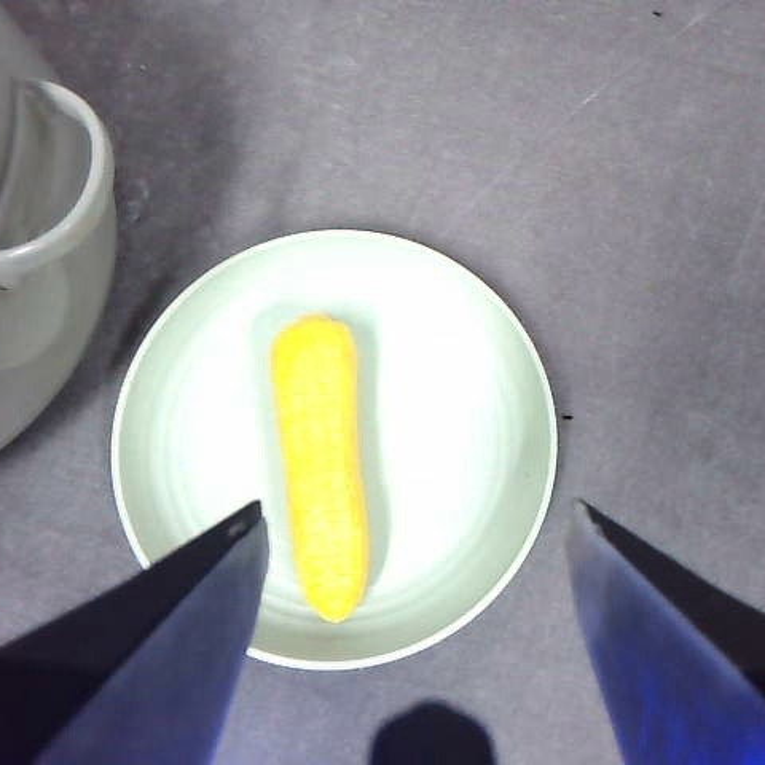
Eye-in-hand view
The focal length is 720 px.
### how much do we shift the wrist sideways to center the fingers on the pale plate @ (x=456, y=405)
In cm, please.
Right: 1.8 cm.

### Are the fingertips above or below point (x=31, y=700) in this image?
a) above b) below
a

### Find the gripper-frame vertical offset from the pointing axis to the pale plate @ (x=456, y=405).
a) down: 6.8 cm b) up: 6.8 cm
a

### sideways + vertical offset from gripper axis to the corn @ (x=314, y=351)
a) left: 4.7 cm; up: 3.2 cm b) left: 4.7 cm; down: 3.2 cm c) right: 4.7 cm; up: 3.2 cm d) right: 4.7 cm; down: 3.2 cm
b

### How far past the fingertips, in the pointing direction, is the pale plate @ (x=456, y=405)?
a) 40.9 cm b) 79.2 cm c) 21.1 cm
c

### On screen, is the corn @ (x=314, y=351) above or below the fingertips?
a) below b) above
b

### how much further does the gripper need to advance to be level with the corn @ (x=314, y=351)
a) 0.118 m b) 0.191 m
b

